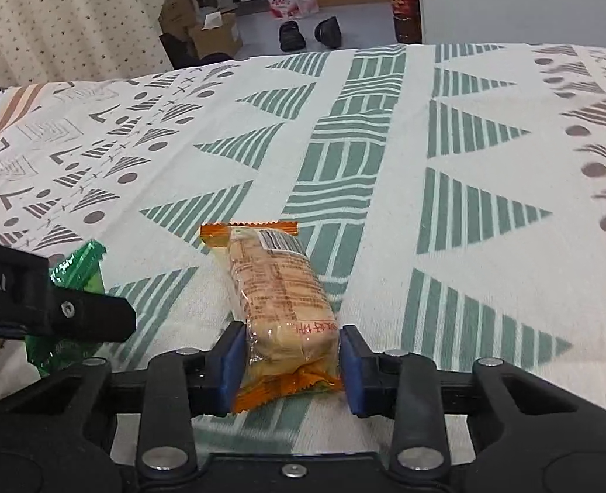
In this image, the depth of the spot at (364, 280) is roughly 19.5cm.
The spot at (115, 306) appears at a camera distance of 13.7cm.
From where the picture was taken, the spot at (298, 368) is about 13.9cm away.
